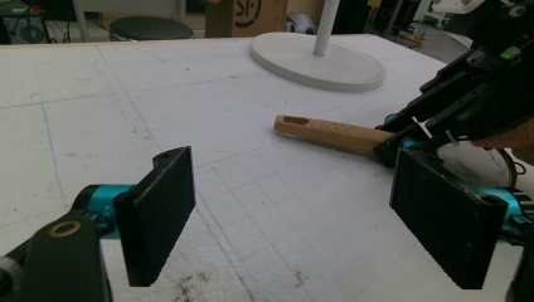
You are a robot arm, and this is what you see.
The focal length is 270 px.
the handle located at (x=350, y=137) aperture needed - 2.2 cm.
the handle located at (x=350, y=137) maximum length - 9.5 cm.
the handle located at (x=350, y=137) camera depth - 24.4 cm.
